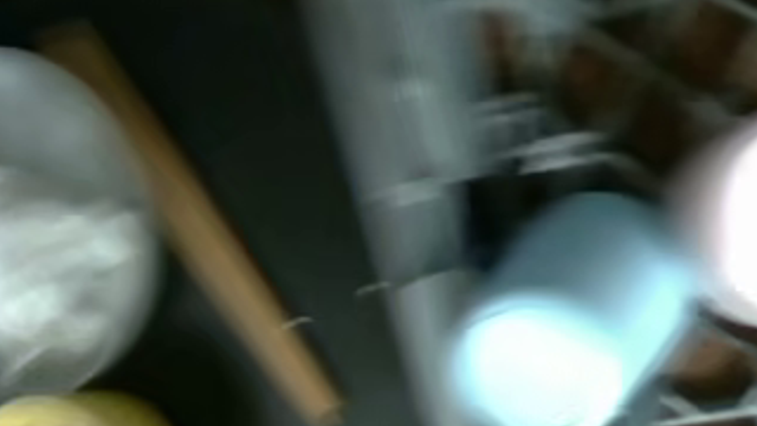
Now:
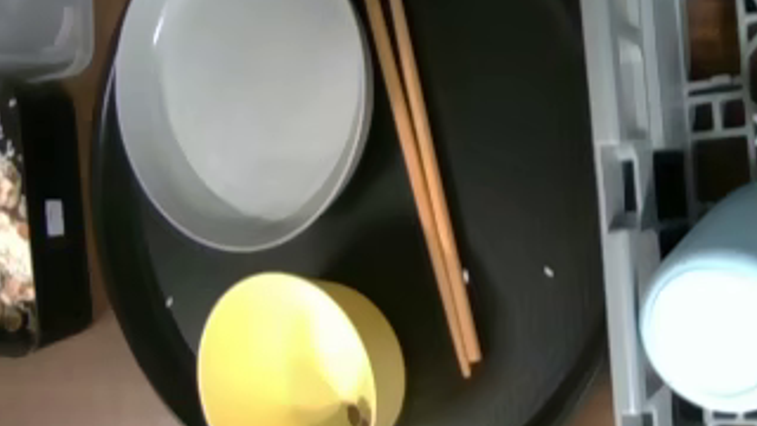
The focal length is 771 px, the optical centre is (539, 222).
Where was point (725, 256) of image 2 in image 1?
[530, 295]
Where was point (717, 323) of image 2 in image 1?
[531, 361]
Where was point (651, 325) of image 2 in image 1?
[468, 374]
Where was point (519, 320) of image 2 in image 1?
[363, 367]
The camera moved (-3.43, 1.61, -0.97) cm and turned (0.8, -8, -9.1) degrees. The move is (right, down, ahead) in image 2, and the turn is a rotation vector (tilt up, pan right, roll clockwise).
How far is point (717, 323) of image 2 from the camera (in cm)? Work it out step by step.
Same point in image 1: (531, 361)
Lens distortion: small
Corrected for the turn = (531, 361) rotated by (-0.8, 8, 9.1) degrees = (616, 379)
Parallax in x = 616 − 717 = -101 px
Pixels from centre = 616 − 539 = 77 px
Depth = (focal length × move right − pixels from centre × move ahead) ÷ parallax = (771 × (-3.43) − 77 × (-0.97)) ÷ (-101) = (-2644.53 − (-74.69)) ÷ (-101) = -2569.84 ÷ (-101) = 25.4 cm
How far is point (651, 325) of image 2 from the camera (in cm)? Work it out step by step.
Same point in image 1: (468, 374)
Lens distortion: small
Corrected for the turn = (468, 374) rotated by (-0.8, 8, 9.1) degrees = (551, 380)
Parallax in x = 551 − 651 = -100 px
Pixels from centre = 551 − 539 = 12 px
Depth = (focal length × move right − pixels from centre × move ahead) ÷ parallax = (771 × (-3.43) − 12 × (-0.97)) ÷ (-100) = (-2644.53 − (-11.64)) ÷ (-100) = -2632.89 ÷ (-100) = 26.3 cm
